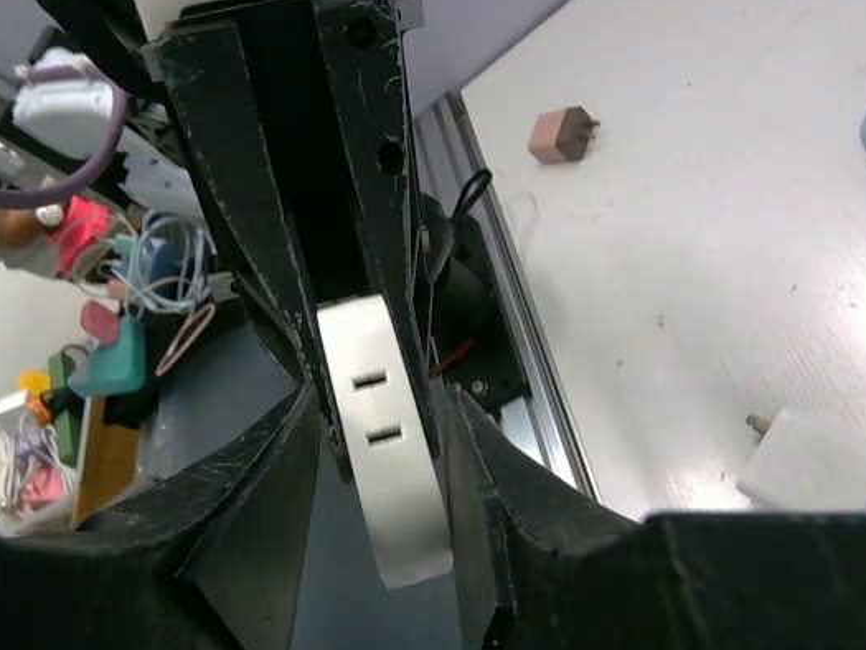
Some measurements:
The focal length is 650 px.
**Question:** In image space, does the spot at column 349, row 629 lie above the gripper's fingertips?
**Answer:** No.

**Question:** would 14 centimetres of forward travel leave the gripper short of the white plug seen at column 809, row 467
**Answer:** no

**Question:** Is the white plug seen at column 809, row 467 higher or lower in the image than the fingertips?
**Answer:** In the image, the white plug seen at column 809, row 467 appears lower than the fingertips.

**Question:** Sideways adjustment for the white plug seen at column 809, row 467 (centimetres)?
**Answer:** It comes to 21.3 centimetres to the right.

